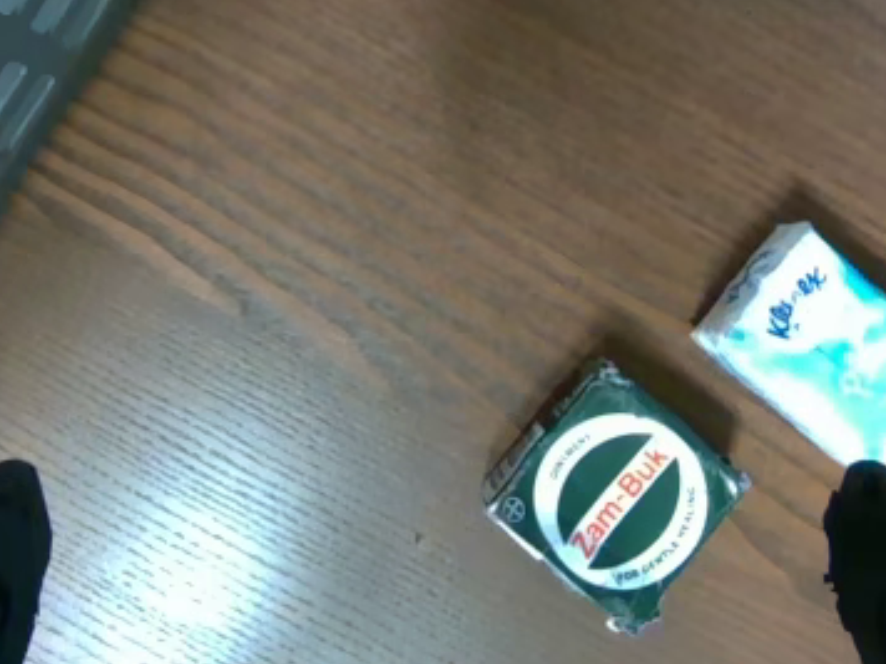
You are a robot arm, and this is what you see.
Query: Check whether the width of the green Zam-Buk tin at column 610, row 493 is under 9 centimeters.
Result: yes
